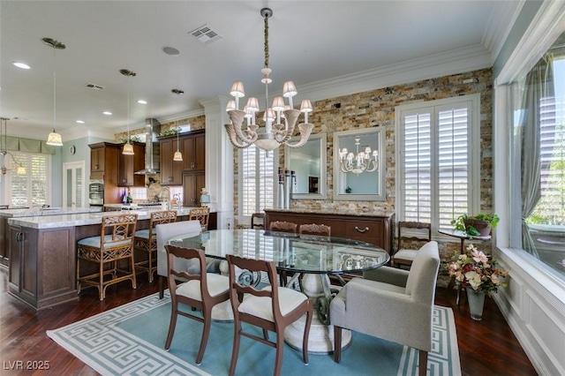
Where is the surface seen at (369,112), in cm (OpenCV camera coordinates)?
(136, -118, 422)

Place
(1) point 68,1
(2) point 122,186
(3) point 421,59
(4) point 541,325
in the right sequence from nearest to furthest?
(4) point 541,325, (1) point 68,1, (3) point 421,59, (2) point 122,186

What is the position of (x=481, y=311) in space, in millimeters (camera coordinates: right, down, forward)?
(2022, 1251, 2744)

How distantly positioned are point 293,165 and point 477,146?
2732mm

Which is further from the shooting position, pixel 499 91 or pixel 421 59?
pixel 421 59

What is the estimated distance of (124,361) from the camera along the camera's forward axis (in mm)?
2059

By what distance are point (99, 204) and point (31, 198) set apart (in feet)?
9.42

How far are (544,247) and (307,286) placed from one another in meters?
2.06

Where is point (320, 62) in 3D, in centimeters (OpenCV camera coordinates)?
(55, -180, 387)

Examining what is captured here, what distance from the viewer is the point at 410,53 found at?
11.8ft

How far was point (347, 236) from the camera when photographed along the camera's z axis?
3768 mm

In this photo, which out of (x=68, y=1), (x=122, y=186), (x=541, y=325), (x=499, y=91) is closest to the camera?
(x=541, y=325)

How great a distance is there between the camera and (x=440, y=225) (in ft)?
12.0

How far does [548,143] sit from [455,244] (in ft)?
5.81

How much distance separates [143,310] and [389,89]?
436cm

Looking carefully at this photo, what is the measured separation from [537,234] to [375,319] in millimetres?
1837

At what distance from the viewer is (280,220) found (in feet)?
14.5

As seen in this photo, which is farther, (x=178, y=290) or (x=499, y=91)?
(x=499, y=91)

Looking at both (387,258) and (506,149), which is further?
(506,149)

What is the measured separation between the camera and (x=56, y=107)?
6.04 m

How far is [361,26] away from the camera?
120 inches

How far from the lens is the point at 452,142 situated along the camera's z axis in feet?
11.8

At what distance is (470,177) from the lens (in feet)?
11.4
